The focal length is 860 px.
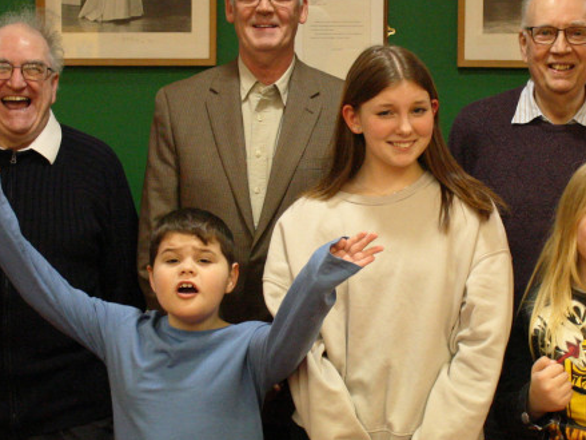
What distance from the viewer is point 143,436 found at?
1.80 m

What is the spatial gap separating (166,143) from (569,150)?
1052 millimetres

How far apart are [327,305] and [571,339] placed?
0.59 meters

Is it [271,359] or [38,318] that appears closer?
[271,359]

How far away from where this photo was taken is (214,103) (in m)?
2.31

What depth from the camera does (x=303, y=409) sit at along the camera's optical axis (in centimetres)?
177

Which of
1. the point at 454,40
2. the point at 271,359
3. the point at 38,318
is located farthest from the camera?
the point at 454,40

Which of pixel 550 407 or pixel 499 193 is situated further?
pixel 499 193

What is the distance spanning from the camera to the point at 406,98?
5.97 ft

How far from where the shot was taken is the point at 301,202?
6.33 feet

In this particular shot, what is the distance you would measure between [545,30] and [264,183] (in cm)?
82

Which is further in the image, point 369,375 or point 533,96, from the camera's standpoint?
point 533,96

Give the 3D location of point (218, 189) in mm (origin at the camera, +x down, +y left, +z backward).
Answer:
(-79, 194, -2237)

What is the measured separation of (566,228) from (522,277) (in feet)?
0.69

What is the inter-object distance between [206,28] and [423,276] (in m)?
1.67

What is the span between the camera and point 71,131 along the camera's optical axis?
7.39ft

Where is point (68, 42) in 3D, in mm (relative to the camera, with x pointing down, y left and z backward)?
(-645, 816, -3170)

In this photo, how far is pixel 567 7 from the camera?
7.07ft

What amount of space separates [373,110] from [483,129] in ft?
1.83

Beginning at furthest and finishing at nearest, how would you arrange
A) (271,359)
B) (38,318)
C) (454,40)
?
(454,40)
(38,318)
(271,359)

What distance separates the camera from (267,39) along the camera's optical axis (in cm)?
225

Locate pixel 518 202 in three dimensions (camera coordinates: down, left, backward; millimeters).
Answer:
(-43, -572, -2158)

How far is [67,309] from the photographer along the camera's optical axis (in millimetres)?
1914
